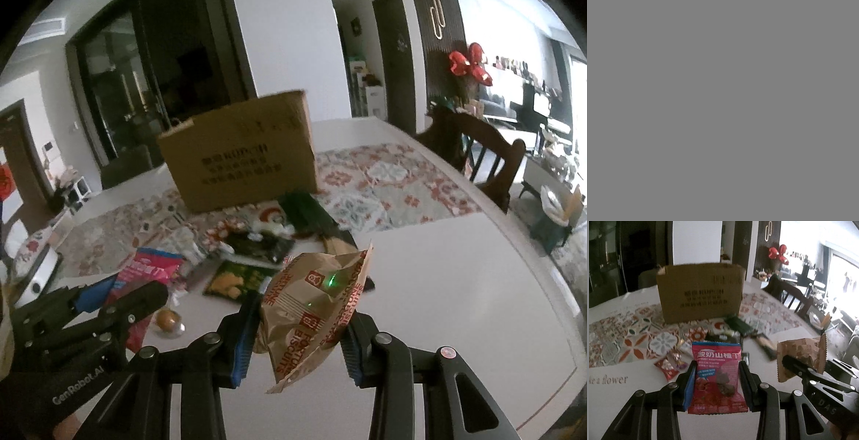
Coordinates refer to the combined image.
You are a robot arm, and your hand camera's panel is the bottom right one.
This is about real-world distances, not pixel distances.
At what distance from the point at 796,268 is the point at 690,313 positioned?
365.8cm

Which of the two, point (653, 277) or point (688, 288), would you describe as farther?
point (653, 277)

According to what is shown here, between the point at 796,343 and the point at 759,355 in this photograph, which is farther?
the point at 759,355

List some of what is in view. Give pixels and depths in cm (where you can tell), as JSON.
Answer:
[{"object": "white table", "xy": [625, 395]}, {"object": "red candy wrapper", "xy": [666, 366], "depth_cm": 19.0}, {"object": "pink-red yogurt hawthorn packet", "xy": [718, 376], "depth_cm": 10.1}, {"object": "open cardboard box", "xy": [701, 295], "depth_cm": 28.7}]

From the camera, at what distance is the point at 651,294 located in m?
0.502

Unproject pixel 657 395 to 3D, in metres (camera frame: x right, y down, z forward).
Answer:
(-0.046, 0.046, 0.063)

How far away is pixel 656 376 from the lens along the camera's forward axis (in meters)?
0.189

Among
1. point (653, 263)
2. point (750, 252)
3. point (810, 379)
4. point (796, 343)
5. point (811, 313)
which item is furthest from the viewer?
point (750, 252)

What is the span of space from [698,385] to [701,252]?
1513 mm

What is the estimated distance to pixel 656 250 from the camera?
107.8cm

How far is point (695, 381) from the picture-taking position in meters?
0.096

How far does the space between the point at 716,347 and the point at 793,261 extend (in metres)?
3.560

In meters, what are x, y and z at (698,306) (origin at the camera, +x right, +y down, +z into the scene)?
(-0.069, -0.067, 0.307)

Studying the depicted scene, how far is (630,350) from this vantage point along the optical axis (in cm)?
22.5

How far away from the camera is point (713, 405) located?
8.5 centimetres

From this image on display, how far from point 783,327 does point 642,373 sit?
1.366 feet

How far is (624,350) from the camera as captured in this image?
0.220 meters

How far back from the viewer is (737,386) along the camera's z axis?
97 millimetres
